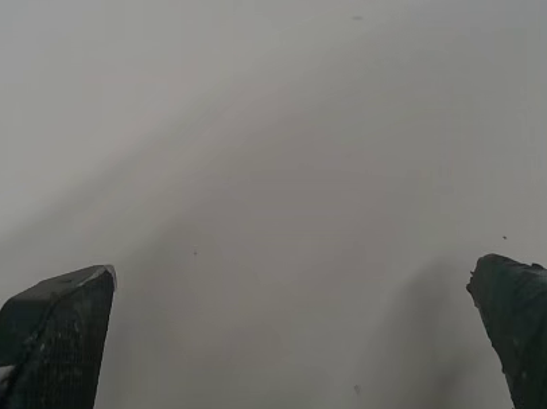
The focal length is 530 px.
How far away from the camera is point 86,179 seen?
0.14 metres

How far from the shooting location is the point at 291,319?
0.13m

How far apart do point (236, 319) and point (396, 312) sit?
0.04m

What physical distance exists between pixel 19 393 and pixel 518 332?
0.07m

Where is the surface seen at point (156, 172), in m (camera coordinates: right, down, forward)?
(-0.031, -0.008, 0.141)

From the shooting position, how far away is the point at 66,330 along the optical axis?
0.248 feet

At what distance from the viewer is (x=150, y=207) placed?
13.7 centimetres

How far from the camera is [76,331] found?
8.0cm

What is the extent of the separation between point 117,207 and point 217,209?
2.6 cm

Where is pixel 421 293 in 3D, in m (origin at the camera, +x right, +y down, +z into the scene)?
(0.036, 0.022, 0.130)

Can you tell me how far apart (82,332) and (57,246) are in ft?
0.18

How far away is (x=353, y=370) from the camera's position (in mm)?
123

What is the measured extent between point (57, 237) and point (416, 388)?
0.10 metres

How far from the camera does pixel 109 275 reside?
0.10 metres

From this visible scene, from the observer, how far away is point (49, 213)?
13.6 centimetres

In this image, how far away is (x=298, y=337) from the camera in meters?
0.13

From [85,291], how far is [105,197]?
56 millimetres

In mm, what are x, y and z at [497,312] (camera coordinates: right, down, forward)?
(39, 19, 94)
